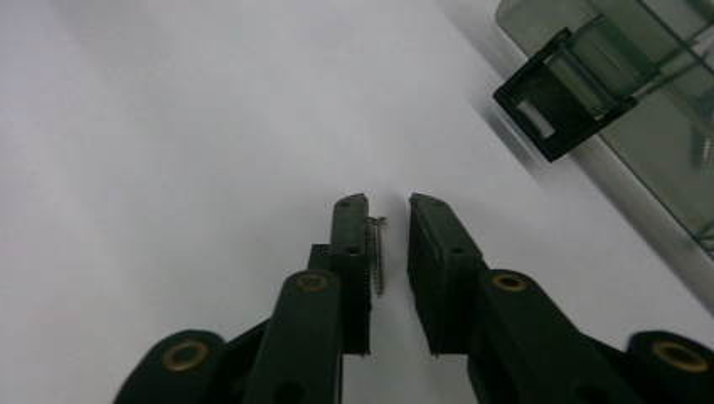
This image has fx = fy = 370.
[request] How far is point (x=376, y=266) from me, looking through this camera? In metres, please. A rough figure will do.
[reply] 0.11 m
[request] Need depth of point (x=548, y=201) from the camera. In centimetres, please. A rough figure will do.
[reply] 11 cm
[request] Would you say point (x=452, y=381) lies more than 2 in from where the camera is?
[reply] yes
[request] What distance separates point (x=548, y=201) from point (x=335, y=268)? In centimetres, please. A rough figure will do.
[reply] 8 cm
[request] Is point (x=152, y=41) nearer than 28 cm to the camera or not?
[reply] yes
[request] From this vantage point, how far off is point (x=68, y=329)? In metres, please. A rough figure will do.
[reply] 0.11 m
